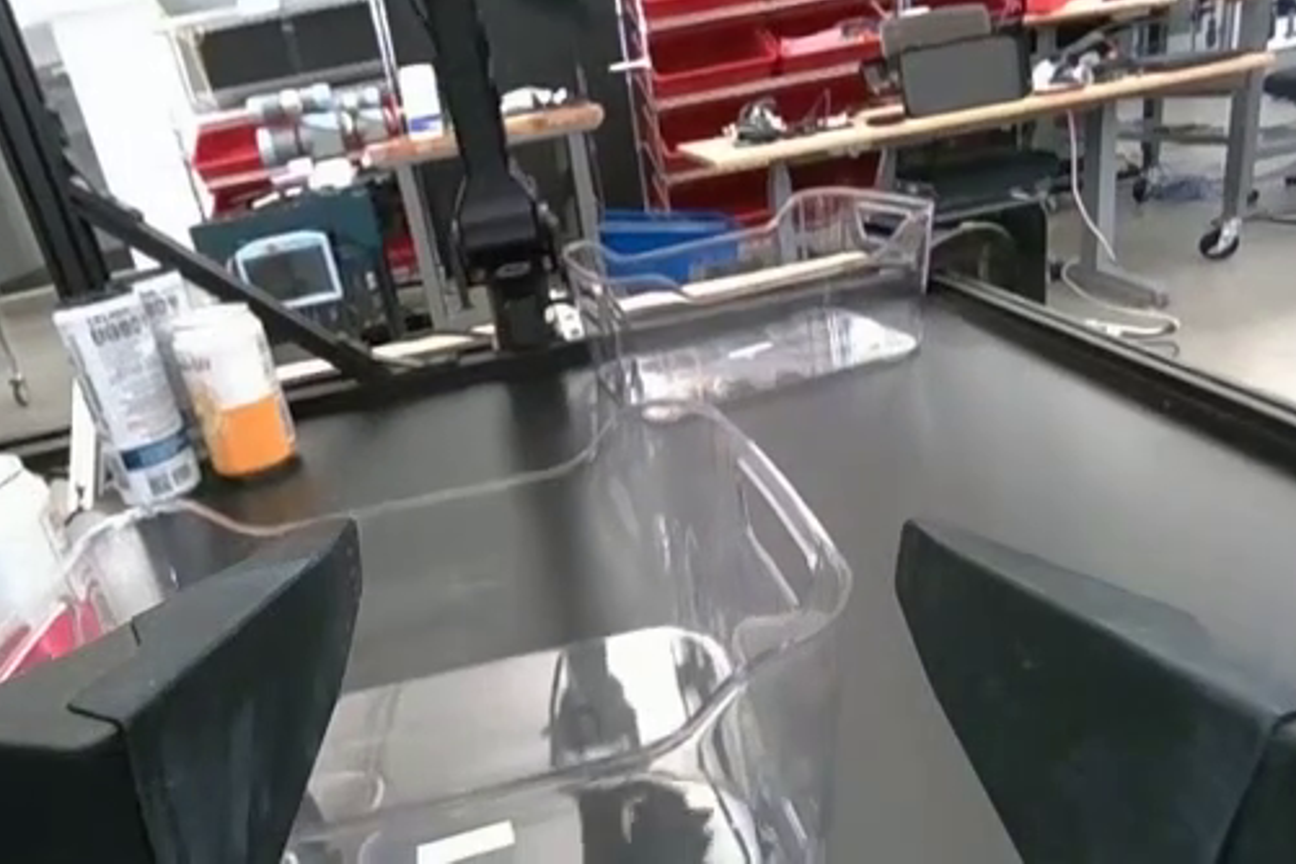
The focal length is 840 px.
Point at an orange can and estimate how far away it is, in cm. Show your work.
Position in the image: (223, 355)
Opposite edges: (208, 308), (262, 470)
Span in the image = sqrt((262 - 208)^2 + (470 - 308)^2) = 171 px
Actual span: about 12.3 cm
Distance from the camera = focal length * actual span / span in the image = 840 * 12.3 / 171 = 60.4 cm
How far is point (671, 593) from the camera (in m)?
0.398
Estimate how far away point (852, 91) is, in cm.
257.9
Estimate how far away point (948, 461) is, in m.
0.457
